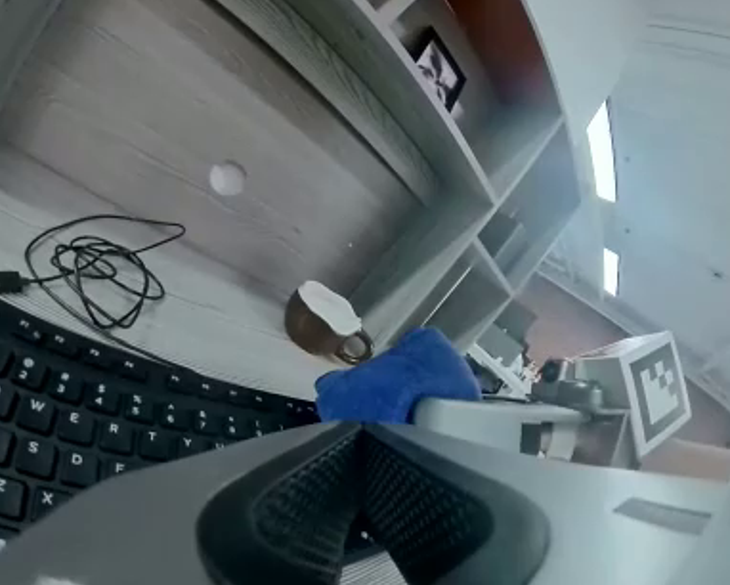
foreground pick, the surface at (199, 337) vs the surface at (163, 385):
The surface at (163, 385).
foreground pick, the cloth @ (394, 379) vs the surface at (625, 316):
The cloth @ (394, 379).
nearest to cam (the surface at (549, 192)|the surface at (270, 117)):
The surface at (270, 117).
